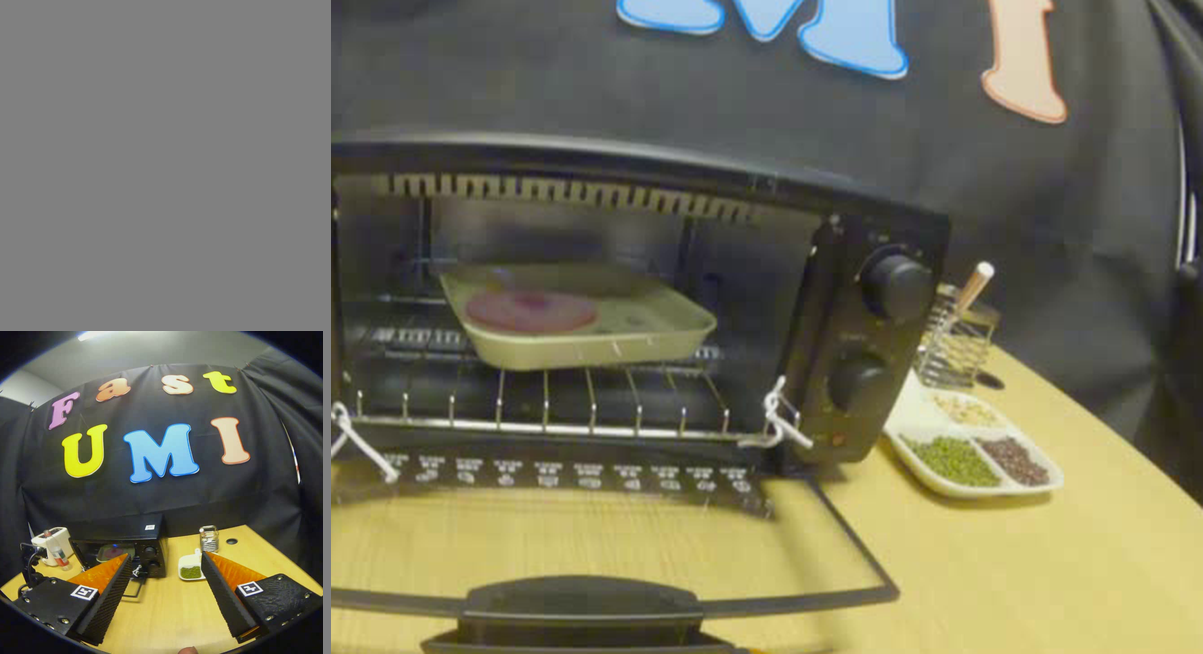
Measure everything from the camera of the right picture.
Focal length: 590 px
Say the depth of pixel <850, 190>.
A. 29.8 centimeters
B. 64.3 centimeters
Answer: A
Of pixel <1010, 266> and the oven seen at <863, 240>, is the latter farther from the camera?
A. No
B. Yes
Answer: A
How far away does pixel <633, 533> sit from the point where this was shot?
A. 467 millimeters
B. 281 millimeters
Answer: B
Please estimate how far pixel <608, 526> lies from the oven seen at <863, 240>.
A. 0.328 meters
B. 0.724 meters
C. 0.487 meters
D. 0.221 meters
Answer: D
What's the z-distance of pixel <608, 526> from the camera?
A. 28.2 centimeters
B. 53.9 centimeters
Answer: A
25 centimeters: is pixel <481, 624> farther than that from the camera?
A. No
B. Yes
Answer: A
